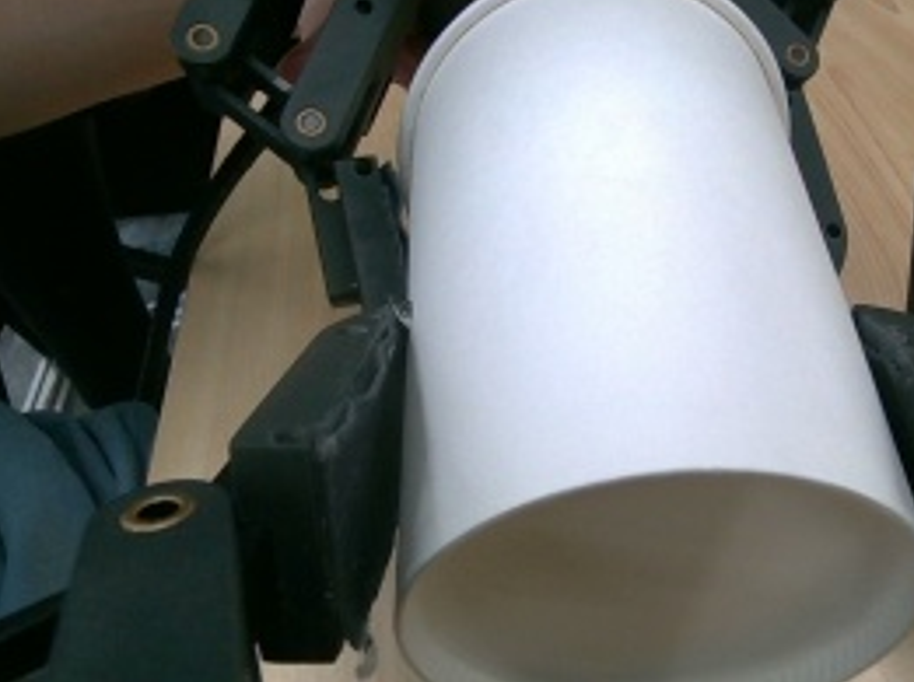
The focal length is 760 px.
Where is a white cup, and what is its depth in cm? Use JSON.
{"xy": [667, 557], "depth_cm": 7.2}
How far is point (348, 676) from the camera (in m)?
0.23
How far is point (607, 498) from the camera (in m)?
0.06
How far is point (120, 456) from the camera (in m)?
0.33
